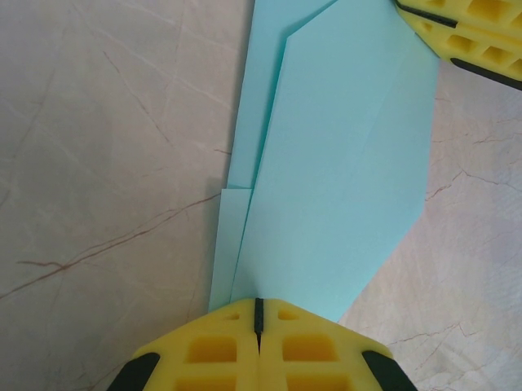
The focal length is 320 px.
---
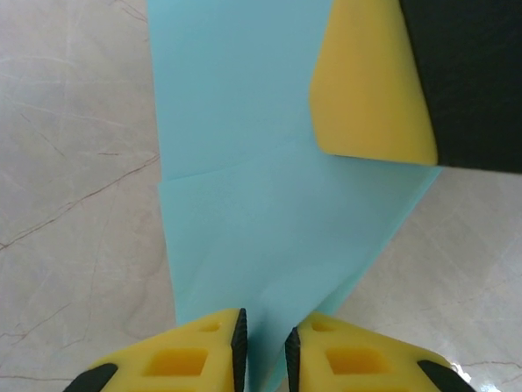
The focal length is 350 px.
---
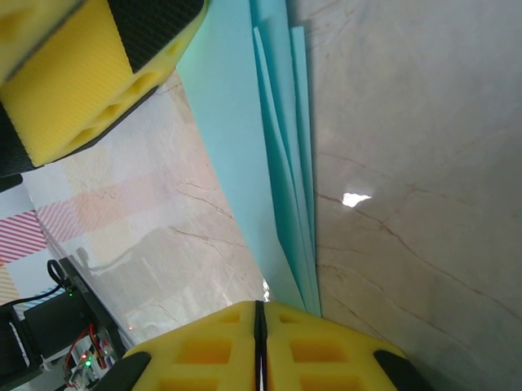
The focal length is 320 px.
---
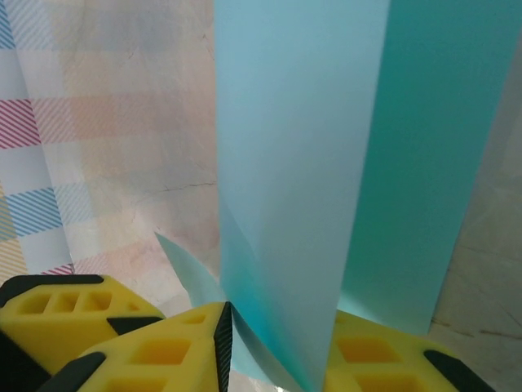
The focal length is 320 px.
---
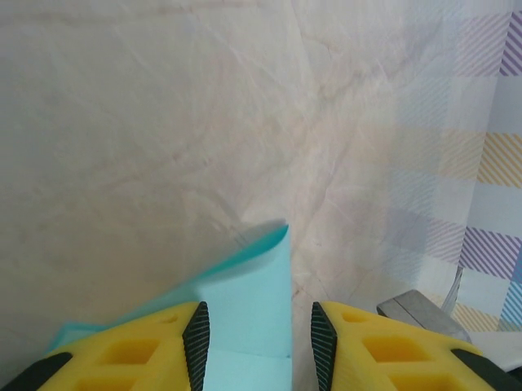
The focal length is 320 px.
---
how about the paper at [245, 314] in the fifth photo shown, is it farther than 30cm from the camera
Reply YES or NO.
NO

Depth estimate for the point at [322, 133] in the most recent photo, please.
Roughly 12.7cm from the viewpoint.

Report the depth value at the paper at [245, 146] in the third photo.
About 7.3cm.

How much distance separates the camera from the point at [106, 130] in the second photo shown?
Its depth is about 11.5cm.

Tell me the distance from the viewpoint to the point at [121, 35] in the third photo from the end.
Maybe 6.4cm.

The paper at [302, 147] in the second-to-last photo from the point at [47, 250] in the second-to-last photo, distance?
Approximately 75.4cm.

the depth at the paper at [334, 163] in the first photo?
Its depth is about 10.3cm.

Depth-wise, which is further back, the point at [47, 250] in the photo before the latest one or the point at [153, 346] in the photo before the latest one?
The point at [47, 250] in the photo before the latest one is further.

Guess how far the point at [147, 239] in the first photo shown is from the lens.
It's 7.4cm away.

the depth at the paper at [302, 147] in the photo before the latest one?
Maybe 7.5cm.

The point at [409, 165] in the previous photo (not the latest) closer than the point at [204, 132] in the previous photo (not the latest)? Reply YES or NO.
YES

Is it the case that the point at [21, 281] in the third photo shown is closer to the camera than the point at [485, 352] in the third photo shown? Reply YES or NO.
NO

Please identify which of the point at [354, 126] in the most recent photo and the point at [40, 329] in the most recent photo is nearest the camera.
The point at [40, 329] in the most recent photo, it seems.

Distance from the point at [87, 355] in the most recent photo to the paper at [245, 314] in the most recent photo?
About 6.1cm.

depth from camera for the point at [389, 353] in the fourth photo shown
Maybe 6.3cm.

